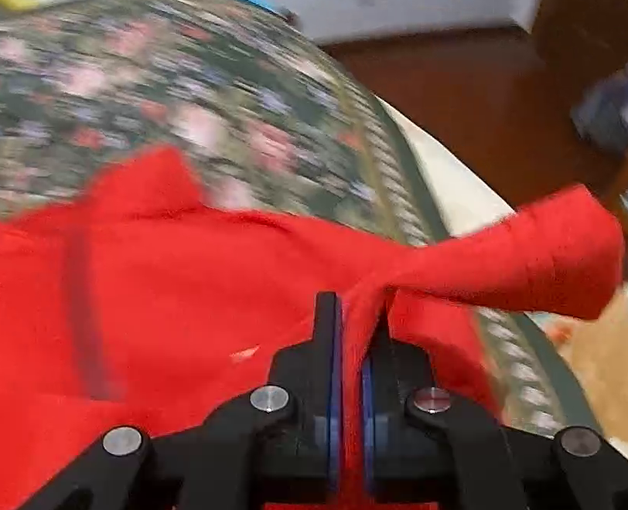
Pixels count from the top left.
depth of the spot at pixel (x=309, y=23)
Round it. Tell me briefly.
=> Roughly 56 inches.
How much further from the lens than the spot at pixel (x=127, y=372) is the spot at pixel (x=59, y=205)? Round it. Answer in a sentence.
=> Depth difference is 4 inches.
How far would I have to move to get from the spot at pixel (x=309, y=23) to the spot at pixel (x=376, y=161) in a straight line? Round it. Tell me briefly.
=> 47 inches
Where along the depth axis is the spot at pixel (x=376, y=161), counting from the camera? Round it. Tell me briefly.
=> Looks like 18 inches.
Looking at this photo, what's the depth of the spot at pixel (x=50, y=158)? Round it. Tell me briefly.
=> Looks like 14 inches.
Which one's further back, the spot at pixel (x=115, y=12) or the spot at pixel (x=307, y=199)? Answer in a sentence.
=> The spot at pixel (x=115, y=12) is further away.
